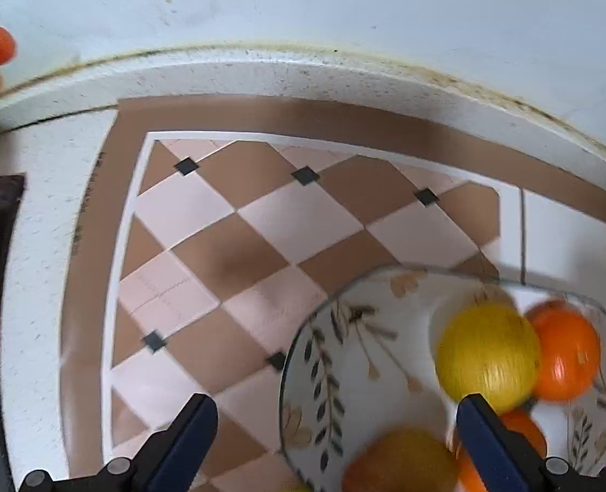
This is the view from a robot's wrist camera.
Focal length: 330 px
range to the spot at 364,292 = 17.7 cm
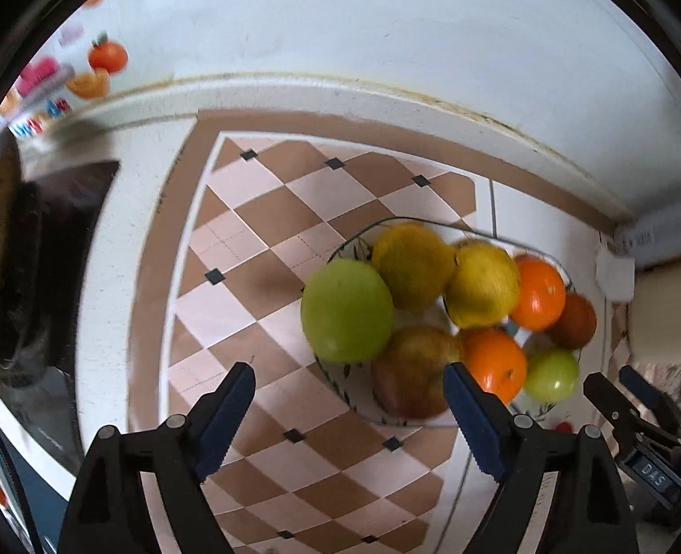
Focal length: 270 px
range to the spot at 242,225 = 21.9 cm
